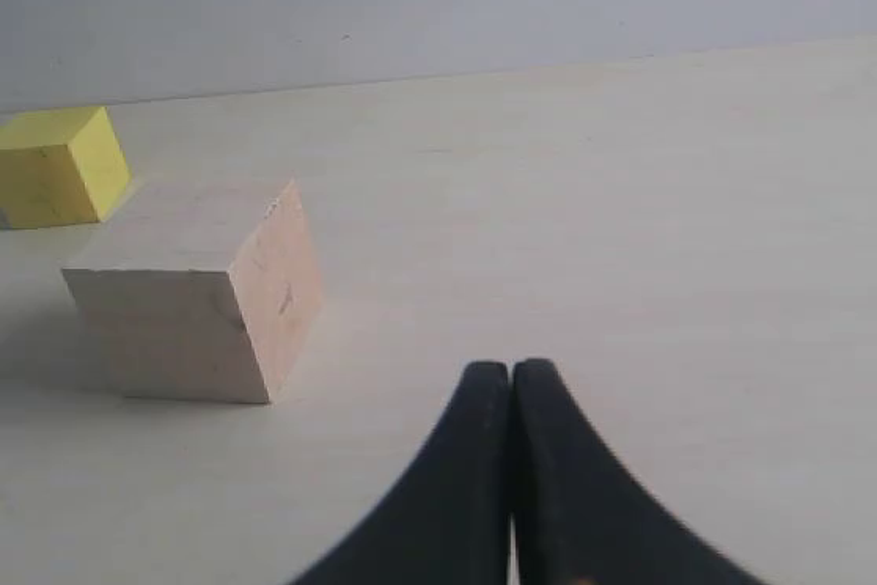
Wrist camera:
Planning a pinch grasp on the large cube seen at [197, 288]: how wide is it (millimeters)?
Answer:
112 mm.
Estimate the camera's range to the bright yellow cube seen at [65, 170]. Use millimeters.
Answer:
496 mm.
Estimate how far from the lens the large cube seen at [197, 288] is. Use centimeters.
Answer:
32.7 cm.
